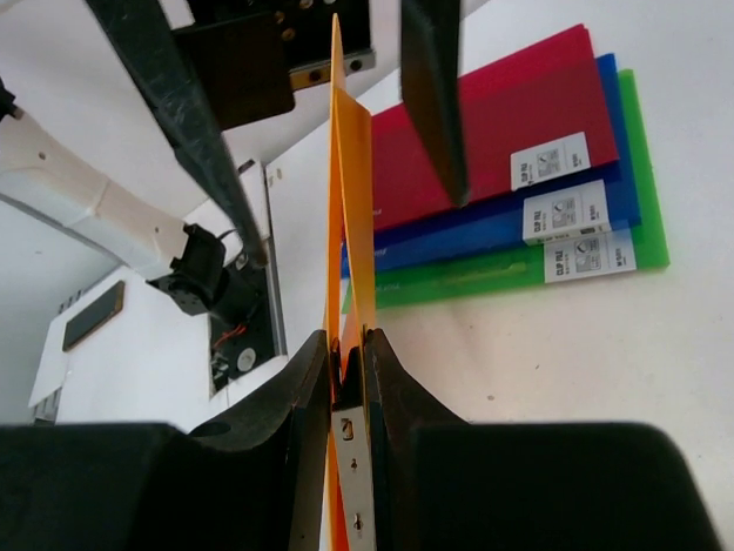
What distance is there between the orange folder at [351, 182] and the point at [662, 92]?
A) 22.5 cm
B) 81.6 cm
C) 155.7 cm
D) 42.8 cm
D)
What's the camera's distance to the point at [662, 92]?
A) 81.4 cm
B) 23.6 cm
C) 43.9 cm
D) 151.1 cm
C)
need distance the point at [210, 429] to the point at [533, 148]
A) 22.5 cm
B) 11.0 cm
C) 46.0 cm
C)
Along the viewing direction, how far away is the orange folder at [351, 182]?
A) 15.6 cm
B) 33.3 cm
A)
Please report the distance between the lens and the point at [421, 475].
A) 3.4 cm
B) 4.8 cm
A)
